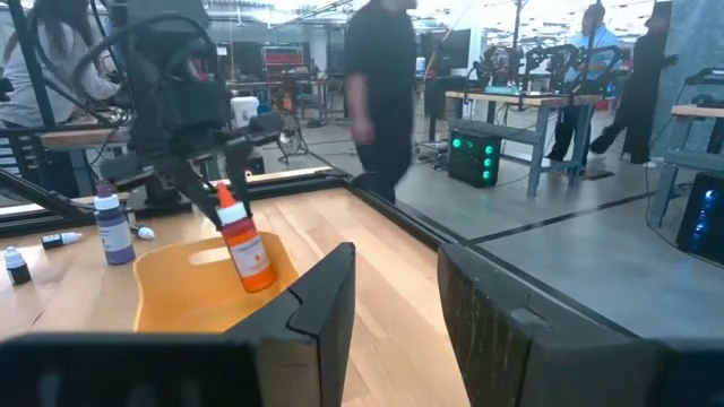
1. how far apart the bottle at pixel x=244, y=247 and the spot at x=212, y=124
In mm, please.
I'd say 124 mm.
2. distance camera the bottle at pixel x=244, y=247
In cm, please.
Around 36.0 cm.
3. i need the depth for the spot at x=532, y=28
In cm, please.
Maybe 374.9 cm.
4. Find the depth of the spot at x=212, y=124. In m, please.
Estimated at 0.357 m.
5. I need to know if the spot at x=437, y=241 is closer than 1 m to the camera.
Yep.
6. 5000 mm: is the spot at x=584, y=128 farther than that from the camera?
Nope.
